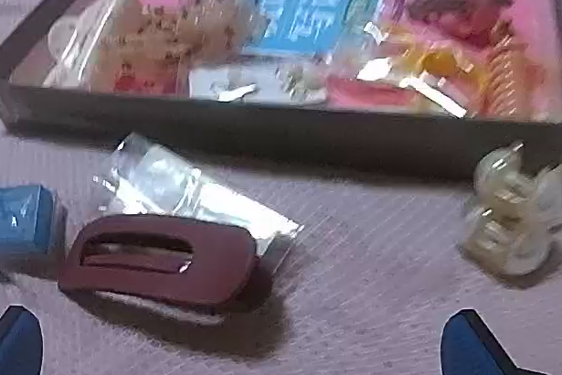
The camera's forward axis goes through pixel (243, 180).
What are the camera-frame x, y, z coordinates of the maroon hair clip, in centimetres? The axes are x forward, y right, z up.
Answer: (19.6, -2.9, -3.4)
